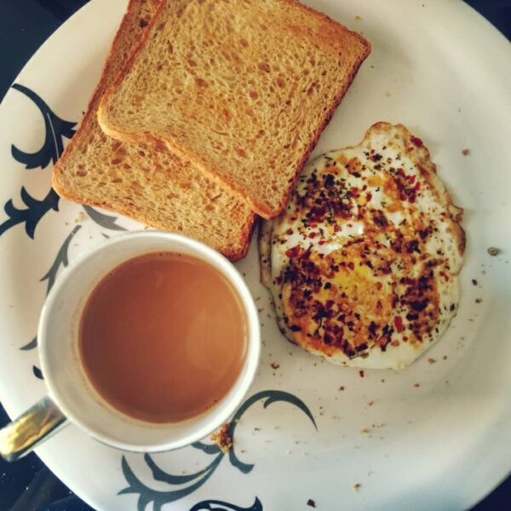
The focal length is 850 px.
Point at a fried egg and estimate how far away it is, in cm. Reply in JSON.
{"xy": [366, 254], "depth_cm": 35.8}
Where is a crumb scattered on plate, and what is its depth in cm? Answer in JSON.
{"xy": [222, 438], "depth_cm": 35.7}
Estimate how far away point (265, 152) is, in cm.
35.8
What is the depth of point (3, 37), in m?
0.39
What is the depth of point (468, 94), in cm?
36.2
